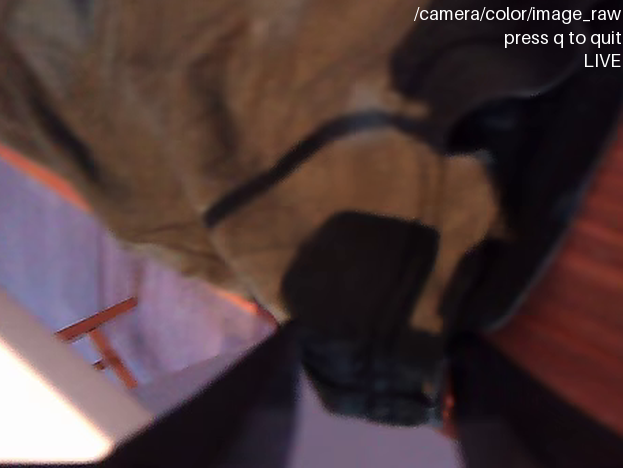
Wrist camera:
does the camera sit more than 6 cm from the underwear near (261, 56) Yes
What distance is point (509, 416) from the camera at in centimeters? 9.0 cm
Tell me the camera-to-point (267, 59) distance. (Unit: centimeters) 14.8 cm
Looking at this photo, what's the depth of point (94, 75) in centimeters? 20.5 cm
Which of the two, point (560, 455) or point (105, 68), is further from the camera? Point (105, 68)
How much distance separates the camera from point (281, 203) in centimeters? 15.2 cm
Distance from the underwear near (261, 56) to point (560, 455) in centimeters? 11.0 cm
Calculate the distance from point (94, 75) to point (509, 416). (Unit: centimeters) 17.0 cm
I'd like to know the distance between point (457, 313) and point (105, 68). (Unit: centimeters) 13.8 cm
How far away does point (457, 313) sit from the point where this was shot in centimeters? 12.3 cm
